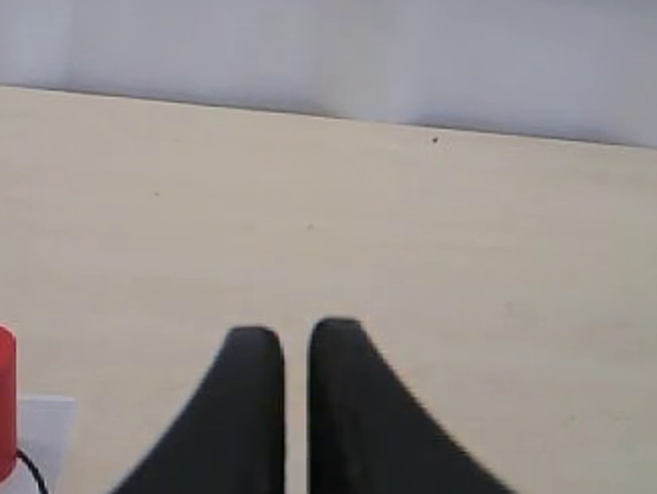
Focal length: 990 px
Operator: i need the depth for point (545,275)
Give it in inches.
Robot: Point (545,275) sits about 22.9 inches away.
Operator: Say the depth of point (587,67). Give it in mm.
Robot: It's 730 millimetres away.
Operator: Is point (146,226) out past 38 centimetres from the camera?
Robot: Yes
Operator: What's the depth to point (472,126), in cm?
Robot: Estimated at 75.3 centimetres.
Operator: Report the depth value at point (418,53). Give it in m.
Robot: It's roughly 0.720 metres from the lens.
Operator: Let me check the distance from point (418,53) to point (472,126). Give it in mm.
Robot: Close to 73 millimetres.
